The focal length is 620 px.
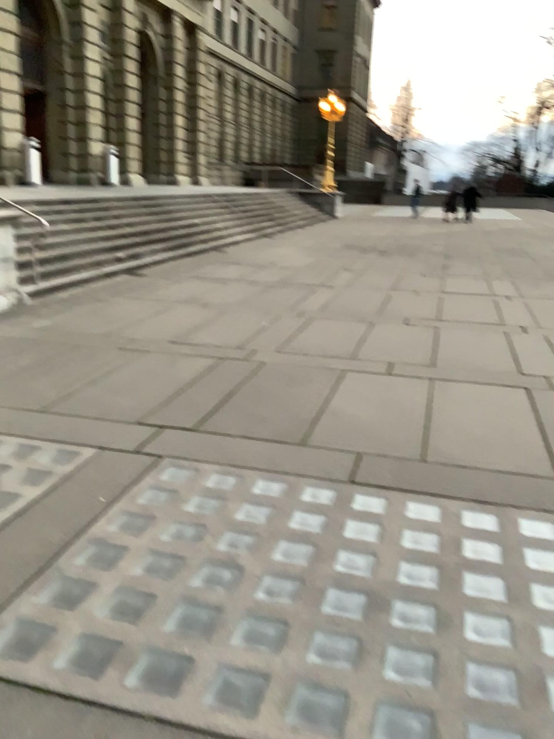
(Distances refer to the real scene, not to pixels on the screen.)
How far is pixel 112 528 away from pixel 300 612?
3.30 feet

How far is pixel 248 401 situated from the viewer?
178 inches

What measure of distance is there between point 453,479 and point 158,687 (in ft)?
6.52

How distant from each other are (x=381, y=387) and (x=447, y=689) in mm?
2986

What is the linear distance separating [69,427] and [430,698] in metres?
2.81

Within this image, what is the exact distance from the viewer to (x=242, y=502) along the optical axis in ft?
10.3

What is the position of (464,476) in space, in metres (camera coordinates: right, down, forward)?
(1.05, 0.64, 3.43)

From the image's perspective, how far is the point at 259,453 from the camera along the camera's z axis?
12.2ft

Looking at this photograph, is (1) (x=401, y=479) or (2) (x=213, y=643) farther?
(1) (x=401, y=479)

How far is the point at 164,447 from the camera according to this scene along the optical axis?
375cm

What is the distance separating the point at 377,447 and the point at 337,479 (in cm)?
56

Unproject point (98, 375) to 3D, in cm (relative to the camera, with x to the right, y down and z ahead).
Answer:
(-143, 11, 495)

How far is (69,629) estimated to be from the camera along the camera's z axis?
2.22 metres

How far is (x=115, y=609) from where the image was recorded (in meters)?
2.34

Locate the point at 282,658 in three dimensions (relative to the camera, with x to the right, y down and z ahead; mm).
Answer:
(24, 1023, 2123)

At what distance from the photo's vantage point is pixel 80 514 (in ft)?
9.71

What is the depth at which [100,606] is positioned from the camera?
2.35 m

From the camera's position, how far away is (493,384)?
491 cm

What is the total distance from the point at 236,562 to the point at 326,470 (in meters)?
0.98
